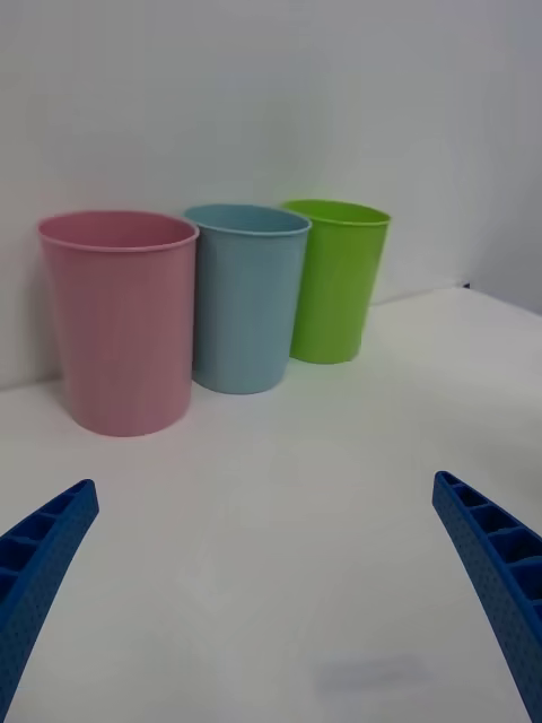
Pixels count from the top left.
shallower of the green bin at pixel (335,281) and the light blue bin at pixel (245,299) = the light blue bin
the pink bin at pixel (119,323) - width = 14.4 centimetres
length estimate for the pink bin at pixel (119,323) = 26.7 centimetres
